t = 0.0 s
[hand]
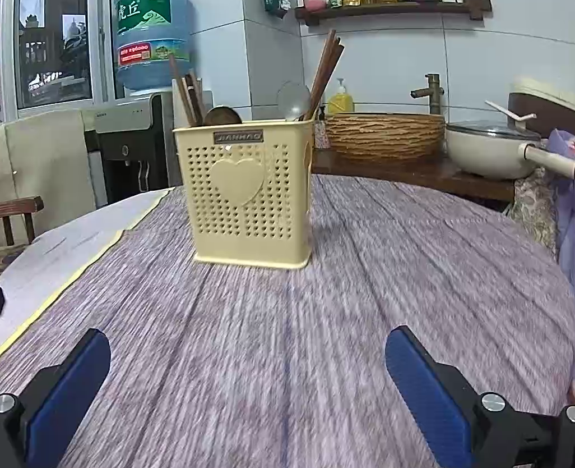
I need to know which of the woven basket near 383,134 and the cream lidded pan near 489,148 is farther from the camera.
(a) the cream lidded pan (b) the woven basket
(b) the woven basket
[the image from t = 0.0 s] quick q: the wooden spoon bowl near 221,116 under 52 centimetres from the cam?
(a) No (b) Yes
(b) Yes
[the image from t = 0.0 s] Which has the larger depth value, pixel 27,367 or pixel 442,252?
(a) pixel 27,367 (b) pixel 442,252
(b) pixel 442,252
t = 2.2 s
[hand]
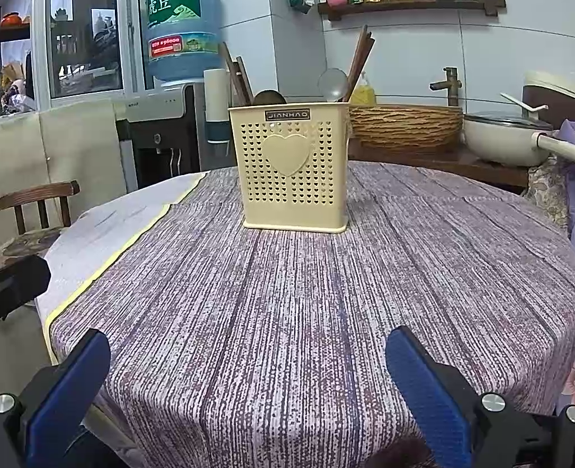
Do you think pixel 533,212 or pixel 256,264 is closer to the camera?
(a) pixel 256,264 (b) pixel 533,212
(a) pixel 256,264
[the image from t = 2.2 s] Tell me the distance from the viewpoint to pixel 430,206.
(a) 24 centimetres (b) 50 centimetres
(b) 50 centimetres
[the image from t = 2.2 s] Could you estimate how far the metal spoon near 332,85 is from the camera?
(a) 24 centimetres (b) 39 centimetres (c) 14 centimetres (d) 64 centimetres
(b) 39 centimetres
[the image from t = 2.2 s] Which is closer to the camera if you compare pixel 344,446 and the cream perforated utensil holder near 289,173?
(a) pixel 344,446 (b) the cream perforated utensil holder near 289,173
(a) pixel 344,446
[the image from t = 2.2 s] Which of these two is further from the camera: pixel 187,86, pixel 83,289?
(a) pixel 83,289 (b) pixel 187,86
(b) pixel 187,86
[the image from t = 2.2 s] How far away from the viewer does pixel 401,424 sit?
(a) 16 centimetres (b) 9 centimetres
(a) 16 centimetres
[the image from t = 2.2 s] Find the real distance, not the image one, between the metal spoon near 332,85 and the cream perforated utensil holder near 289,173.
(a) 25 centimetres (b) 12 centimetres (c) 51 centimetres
(b) 12 centimetres
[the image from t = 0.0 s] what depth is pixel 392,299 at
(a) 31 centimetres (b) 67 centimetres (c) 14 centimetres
(a) 31 centimetres
